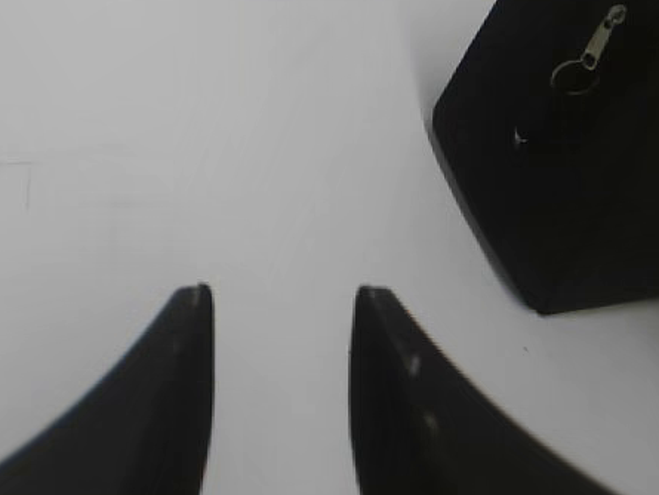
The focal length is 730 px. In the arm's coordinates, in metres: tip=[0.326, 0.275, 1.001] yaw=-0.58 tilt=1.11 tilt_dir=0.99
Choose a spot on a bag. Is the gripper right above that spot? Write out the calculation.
Bag: pixel (575, 111)
Going straight down, the gripper lands: below the picture
Gap right in the picture ≈ 0.153 m
Gap up in the picture ≈ 0.213 m
Picture right, in the arm's axes = (cos(yaw), sin(yaw)) = (cos(-0.58), sin(-0.58)) = (0.836, -0.548)
Picture up, in the arm's axes = (-sin(yaw), cos(yaw)) = (0.548, 0.836)
Move = gap right × picture right + gap up × picture up = 0.153 × (0.836, -0.548) + 0.213 × (0.548, 0.836) = (0.245, 0.094) m
Goal = tip + move = (0.326, 0.275) + (0.245, 0.094) = (0.571, 0.369) m
Length of the move = √(0.245² + 0.094²) = 0.262 m
Lined up (within 0.02 m)? 0.262 ≥ 0.02, so no
